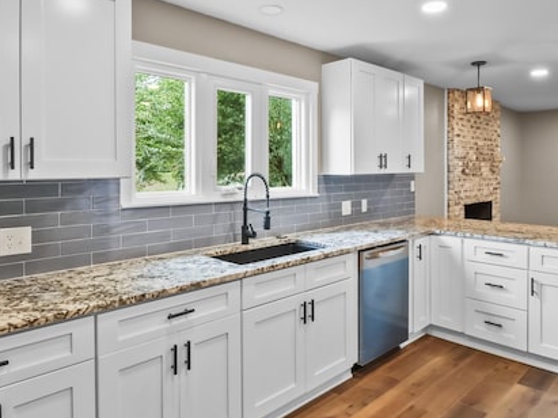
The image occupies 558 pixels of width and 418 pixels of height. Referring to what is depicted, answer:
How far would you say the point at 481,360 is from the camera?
3.22 metres

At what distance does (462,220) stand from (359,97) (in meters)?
1.65

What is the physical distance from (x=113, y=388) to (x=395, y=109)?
301cm

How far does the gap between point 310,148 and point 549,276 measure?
1897mm

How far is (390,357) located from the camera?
3270 mm

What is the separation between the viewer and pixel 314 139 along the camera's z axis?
11.6ft

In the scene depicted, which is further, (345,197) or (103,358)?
(345,197)

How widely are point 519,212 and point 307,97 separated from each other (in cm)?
527

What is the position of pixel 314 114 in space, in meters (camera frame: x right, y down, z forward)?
(0.28, -0.74, 3.53)

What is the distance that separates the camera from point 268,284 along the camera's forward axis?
7.68ft

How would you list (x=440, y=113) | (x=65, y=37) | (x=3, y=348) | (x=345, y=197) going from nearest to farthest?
(x=3, y=348) → (x=65, y=37) → (x=345, y=197) → (x=440, y=113)

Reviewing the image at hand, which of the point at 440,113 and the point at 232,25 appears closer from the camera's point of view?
the point at 232,25

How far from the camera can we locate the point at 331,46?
11.3 ft

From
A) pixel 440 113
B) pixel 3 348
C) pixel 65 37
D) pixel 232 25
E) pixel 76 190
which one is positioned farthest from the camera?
pixel 440 113

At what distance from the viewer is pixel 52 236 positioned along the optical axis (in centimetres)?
222

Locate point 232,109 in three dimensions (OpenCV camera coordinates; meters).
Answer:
(-0.30, -0.67, 3.03)

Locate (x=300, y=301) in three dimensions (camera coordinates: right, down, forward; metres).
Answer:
(0.12, 0.51, 2.52)

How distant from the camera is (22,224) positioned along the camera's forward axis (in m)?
2.13

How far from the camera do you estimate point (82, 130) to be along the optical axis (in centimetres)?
197

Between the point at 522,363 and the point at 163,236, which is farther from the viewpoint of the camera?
the point at 522,363

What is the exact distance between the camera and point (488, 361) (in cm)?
319

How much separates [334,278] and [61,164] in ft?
5.27

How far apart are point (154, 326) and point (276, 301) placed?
2.30 feet
